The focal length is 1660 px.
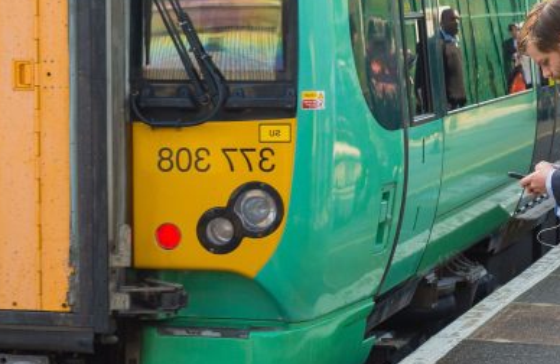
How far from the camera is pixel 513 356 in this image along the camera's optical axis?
24.1ft

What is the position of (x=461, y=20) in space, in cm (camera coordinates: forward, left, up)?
(805, -88, 78)

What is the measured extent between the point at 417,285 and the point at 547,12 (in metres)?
3.16

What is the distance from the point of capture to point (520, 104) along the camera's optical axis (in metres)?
9.28

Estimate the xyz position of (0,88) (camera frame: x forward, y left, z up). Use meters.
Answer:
(5.60, 0.94, 0.31)

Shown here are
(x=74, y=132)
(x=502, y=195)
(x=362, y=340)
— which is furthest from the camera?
(x=502, y=195)

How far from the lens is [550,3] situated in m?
5.03

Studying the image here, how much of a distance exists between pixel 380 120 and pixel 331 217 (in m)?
0.63

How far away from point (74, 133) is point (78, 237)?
1.15 ft

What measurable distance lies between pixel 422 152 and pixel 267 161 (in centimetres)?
141

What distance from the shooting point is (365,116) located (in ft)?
20.6

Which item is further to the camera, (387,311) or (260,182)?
(387,311)

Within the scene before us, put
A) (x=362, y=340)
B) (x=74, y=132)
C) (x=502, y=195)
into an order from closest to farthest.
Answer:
(x=74, y=132)
(x=362, y=340)
(x=502, y=195)

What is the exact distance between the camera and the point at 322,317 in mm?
6205

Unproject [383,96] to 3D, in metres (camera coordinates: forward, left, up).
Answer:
(6.51, -0.40, 0.34)

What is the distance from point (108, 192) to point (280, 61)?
0.78 meters

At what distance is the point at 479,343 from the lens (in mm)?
7620

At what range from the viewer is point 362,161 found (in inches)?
246

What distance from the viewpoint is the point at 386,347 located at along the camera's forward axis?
752cm

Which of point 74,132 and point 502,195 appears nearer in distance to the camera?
point 74,132

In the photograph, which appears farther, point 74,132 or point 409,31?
point 409,31

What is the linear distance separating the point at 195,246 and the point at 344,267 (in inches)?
25.6

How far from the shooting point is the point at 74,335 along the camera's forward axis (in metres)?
5.60
